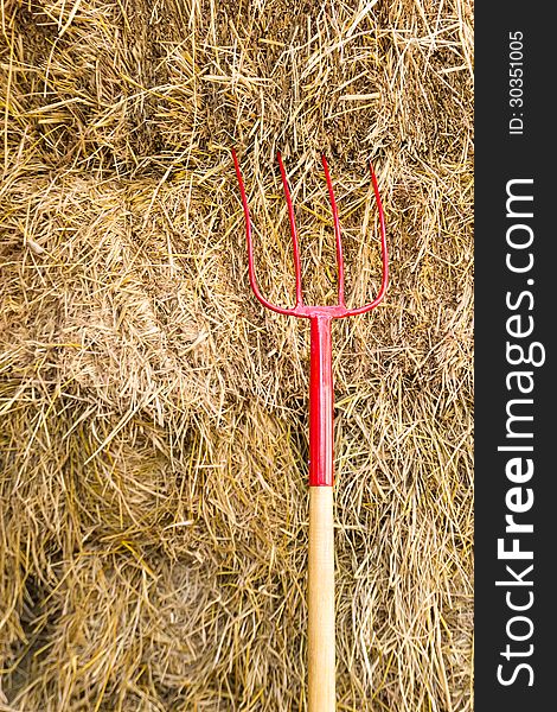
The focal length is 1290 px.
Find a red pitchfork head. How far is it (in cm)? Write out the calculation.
Pixel: (295, 243)
Endpoints: (232, 148), (352, 316)
Apparent size = √((352 − 232)² + (316 − 148)²) = 206 px
Real size ≈ 31.8 cm
Distance from the camera = focal length × real size ÷ apparent size = 1290 × 31.8 ÷ 206 = 199.1 cm
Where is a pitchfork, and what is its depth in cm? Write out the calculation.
Pixel: (318, 439)
Endpoints: (322, 159), (322, 710)
Apparent size = 710 − 159 = 551 px
Real size ≈ 82.8 cm
Distance from the camera = focal length × real size ÷ apparent size = 1290 × 82.8 ÷ 551 = 193.9 cm
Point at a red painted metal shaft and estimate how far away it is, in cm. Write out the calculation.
Pixel: (320, 404)
Endpoints: (320, 316), (321, 485)
Apparent size = √((321 − 320)² + (485 − 316)²) = 169 px
Real size ≈ 25.9 cm
Distance from the camera = focal length × real size ÷ apparent size = 1290 × 25.9 ÷ 169 = 197.7 cm
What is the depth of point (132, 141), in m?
2.064
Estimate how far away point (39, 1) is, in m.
2.027
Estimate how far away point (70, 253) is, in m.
2.009
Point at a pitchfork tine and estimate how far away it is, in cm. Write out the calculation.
Pixel: (251, 245)
Endpoints: (232, 148), (271, 310)
Apparent size = √((271 − 232)² + (310 − 148)²) = 167 px
Real size ≈ 25.8 cm
Distance from the camera = focal length × real size ÷ apparent size = 1290 × 25.8 ÷ 167 = 199.3 cm
